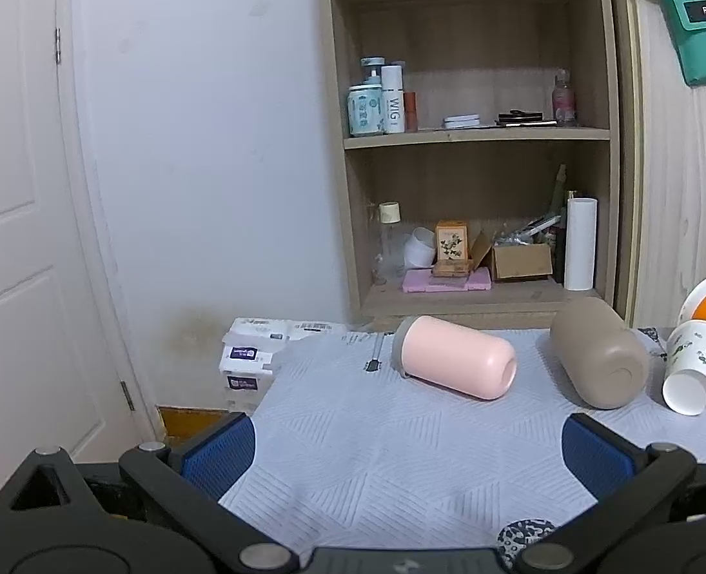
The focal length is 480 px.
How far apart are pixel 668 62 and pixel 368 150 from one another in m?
0.605

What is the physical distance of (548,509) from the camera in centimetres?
29.1

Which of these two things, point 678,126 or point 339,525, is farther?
point 678,126

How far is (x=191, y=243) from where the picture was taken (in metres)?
1.314

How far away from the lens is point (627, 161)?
0.693 metres

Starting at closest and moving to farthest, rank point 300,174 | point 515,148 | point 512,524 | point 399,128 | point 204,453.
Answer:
point 204,453 → point 512,524 → point 399,128 → point 515,148 → point 300,174

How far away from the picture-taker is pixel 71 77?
3.755 ft

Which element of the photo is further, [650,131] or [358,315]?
[358,315]

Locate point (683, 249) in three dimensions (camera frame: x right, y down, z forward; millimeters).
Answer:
(551, -68, 668)

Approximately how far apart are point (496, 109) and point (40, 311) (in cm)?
123.7

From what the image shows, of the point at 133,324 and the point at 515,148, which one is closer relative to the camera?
the point at 515,148

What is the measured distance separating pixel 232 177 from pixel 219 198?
72mm

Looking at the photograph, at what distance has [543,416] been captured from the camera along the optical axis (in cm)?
39.1

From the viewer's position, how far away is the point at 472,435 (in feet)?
1.260

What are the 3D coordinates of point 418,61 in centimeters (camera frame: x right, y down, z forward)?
(13.4, -49.6, 96.9)

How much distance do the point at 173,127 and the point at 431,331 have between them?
1058 millimetres

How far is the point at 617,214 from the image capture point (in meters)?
0.736

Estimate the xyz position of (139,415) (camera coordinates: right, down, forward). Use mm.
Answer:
(-729, 422, 1473)

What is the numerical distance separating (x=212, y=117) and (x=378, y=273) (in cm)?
62.1

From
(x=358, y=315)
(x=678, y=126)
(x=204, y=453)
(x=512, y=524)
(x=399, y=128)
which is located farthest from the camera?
(x=358, y=315)

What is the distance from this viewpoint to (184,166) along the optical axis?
48.75 inches

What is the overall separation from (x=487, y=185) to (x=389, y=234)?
258 millimetres

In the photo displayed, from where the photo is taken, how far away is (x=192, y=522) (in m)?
0.068
